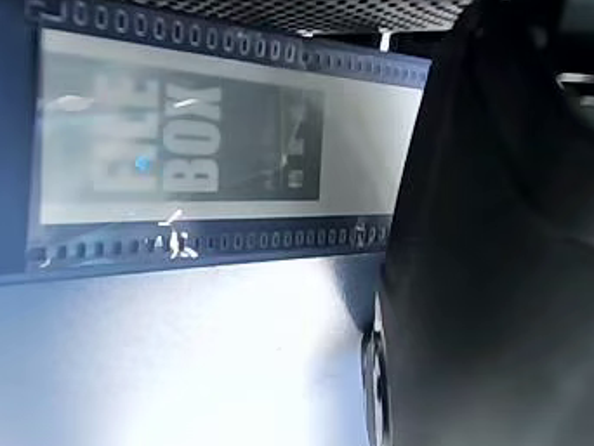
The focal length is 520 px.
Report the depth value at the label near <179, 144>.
72 mm
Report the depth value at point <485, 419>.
66 mm
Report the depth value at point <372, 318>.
93 mm
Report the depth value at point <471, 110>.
50 mm
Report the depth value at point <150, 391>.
82 mm
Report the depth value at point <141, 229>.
72 mm
